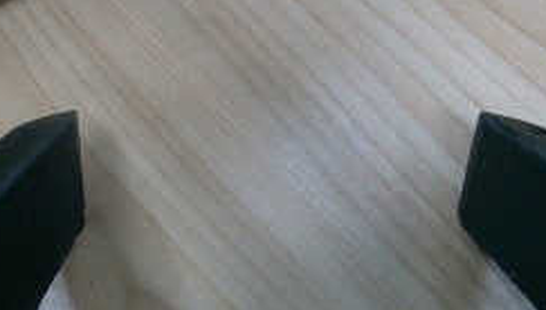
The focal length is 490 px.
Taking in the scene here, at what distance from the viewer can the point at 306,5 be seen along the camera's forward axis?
126mm

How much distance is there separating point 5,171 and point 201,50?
6.3 cm

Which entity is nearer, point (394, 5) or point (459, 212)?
point (459, 212)

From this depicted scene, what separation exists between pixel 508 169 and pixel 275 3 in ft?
0.234

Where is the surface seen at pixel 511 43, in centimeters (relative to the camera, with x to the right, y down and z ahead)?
(5.9, -2.8, 12.5)

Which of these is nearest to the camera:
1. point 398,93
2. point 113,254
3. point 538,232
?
point 538,232

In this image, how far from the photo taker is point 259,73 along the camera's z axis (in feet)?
0.383

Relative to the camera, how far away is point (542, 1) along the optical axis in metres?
0.132

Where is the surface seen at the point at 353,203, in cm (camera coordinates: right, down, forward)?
(1.7, 1.0, 10.6)

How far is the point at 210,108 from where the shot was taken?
0.112 m

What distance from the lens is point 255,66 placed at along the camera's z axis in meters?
0.118

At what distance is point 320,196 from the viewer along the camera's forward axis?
10.6 centimetres

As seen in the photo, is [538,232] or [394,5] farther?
[394,5]

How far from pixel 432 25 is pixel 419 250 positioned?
0.058 meters

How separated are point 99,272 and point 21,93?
0.157 feet

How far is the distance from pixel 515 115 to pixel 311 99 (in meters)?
0.047

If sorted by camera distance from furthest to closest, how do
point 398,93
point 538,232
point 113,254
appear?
point 398,93 → point 113,254 → point 538,232

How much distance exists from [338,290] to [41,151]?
6.1 centimetres

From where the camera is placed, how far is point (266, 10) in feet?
0.410

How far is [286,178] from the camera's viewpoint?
0.106 m

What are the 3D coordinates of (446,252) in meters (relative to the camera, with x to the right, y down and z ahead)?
(0.034, 0.019, 0.103)

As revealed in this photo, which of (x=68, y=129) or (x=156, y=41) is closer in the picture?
(x=68, y=129)

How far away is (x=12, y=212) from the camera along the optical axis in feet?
0.209
